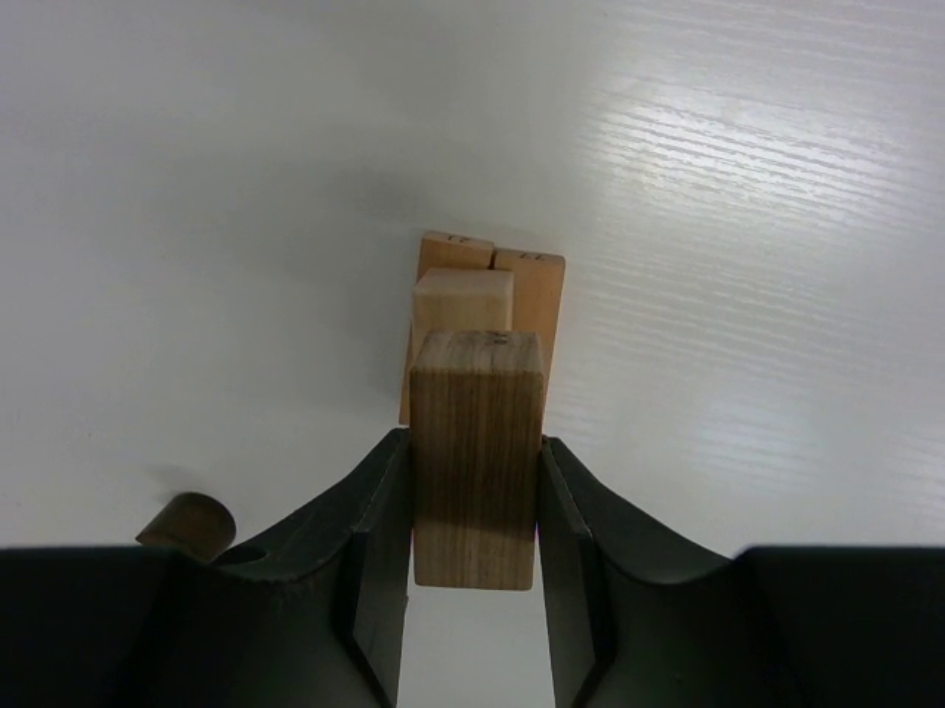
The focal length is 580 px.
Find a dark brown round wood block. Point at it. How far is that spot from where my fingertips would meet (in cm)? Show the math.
Where the fingertips would meet: at (472, 445), depth ≈ 14.9 cm
Dark brown round wood block: at (195, 524), depth ≈ 25.6 cm
Ahead = object depth - fingertip depth = 25.6 - 14.9 = 10.7 cm
Right of the fingertips ≈ -12.5 cm
Down from the fingertips ≈ 5.1 cm
Straight-line distance = √(ahead² + right² + down²) = √(10.7² + (-12.5)² + 5.1²) = 17.2 cm
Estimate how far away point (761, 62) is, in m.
0.176
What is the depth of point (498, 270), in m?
0.196
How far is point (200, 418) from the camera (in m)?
0.253
